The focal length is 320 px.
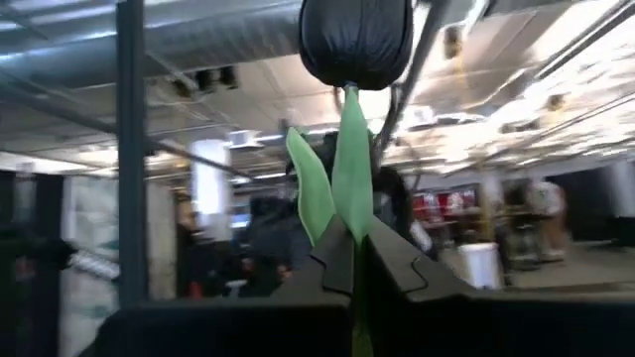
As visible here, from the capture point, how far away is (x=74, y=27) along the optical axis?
2.110 metres

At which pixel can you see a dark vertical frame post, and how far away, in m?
(132,149), 0.487 m

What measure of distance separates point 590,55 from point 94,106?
17.612ft

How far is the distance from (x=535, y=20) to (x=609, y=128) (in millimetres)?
2627

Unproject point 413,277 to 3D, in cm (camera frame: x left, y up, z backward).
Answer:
(-2.0, -2.1, -6.5)

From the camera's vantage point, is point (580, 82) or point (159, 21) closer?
point (159, 21)

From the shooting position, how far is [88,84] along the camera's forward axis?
2660 mm

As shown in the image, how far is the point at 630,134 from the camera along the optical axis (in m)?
4.419

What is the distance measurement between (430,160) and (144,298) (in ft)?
17.214

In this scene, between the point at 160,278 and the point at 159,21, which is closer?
the point at 159,21

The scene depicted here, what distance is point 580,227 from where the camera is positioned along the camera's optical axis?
178.74 inches

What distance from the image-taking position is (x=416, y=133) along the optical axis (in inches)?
209.19

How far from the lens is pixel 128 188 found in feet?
1.569

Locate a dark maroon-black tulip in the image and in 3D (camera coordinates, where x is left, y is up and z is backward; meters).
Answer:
(356, 43), at (-0.012, 0.039, -0.094)

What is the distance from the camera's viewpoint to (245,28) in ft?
7.488

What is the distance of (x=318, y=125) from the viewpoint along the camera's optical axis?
493.9 cm

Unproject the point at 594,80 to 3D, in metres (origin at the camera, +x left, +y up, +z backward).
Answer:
(-3.480, 1.188, -3.974)

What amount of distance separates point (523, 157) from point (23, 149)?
23.245ft
